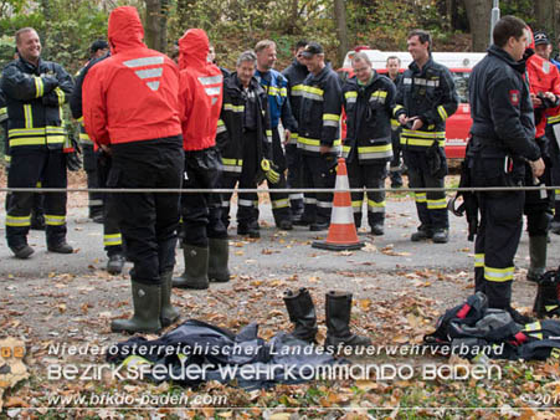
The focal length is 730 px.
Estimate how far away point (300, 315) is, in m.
5.066
